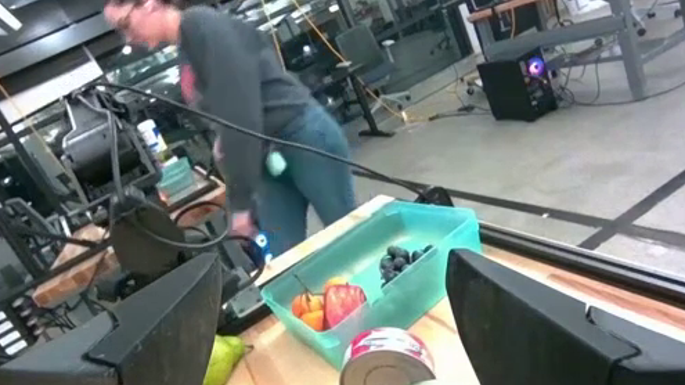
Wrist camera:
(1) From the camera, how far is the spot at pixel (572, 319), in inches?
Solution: I'd estimate 3in.
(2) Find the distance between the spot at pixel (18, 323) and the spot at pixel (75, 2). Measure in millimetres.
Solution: The distance is about 3870mm.
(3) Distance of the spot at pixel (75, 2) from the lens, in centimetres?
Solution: 420cm.
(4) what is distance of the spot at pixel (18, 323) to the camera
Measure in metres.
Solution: The depth is 1.50m.
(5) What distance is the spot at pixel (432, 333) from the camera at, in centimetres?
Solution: Somewhere near 50cm.
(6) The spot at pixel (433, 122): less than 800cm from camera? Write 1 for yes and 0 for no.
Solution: 1
